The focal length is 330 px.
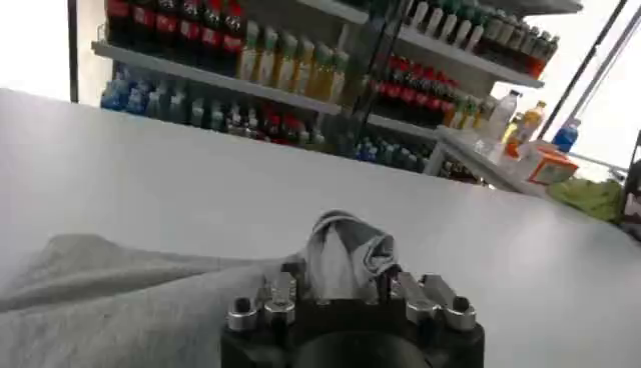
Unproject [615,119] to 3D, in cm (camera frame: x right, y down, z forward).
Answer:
(246.5, -57.9, 275.0)

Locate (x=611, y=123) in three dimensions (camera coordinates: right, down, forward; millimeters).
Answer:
(2444, -548, 2763)

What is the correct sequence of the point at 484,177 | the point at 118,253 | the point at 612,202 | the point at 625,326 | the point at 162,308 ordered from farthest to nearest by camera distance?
the point at 484,177 > the point at 612,202 > the point at 625,326 > the point at 118,253 > the point at 162,308

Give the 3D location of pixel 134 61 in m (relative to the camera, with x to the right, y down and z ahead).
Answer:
(-0.627, -0.427, 1.101)

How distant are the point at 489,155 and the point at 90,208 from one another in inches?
46.16

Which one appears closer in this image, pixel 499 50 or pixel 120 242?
pixel 120 242

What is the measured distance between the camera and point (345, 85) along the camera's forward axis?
1360 millimetres

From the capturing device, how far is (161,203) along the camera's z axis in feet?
1.144

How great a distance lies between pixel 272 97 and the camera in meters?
1.285

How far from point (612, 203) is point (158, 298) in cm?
111.7

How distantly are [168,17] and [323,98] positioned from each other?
0.610 m

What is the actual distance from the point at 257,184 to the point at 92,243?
0.217 m

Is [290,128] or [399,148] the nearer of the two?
[290,128]

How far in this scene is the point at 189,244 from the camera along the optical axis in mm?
310

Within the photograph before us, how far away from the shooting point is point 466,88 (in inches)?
73.60

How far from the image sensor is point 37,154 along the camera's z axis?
0.356 meters

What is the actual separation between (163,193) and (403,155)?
1.336m

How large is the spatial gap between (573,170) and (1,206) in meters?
1.275

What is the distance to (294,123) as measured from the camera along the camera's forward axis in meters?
1.381

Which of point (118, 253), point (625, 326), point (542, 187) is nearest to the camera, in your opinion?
point (118, 253)

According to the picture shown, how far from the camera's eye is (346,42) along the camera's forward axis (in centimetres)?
158.0

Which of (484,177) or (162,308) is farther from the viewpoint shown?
(484,177)

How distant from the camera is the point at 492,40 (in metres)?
1.452
